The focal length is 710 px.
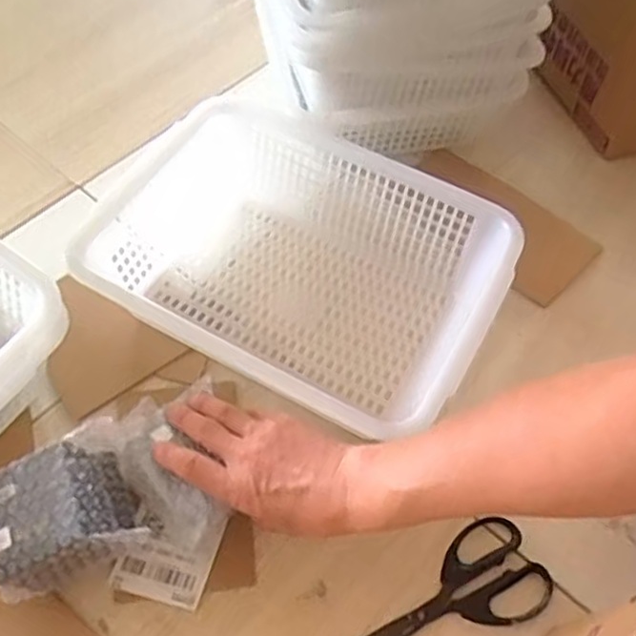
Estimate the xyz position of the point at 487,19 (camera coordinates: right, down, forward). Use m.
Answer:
(0.162, -0.284, 0.686)

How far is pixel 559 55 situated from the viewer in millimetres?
857

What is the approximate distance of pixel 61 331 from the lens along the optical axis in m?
0.55

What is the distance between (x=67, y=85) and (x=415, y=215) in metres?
0.51

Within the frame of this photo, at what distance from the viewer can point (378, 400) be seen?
2.168 ft

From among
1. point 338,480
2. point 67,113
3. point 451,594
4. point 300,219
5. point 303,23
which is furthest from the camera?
point 67,113

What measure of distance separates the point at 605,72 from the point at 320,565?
2.009 ft

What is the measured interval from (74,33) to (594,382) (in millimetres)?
920

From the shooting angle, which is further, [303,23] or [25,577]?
[303,23]

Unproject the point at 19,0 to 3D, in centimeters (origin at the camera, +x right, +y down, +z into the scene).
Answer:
(-43.5, -46.3, 104.6)

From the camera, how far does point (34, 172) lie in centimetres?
81.4

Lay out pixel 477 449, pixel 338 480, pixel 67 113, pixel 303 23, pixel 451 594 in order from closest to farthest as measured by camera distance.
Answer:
pixel 477 449 → pixel 338 480 → pixel 451 594 → pixel 303 23 → pixel 67 113

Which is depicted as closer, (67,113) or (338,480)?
(338,480)

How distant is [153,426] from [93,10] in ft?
2.39

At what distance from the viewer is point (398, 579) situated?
0.57m

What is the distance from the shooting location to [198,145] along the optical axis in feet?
2.45

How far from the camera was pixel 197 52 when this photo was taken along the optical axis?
0.93 m

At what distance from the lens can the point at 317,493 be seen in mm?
497

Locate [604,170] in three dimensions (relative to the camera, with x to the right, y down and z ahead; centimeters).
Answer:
(33.4, -17.2, 83.6)

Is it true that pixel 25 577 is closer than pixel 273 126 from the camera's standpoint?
Yes

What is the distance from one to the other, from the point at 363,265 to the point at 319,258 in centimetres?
4.7

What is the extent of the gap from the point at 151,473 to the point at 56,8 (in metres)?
0.79

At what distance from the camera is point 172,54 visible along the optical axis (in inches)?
36.88
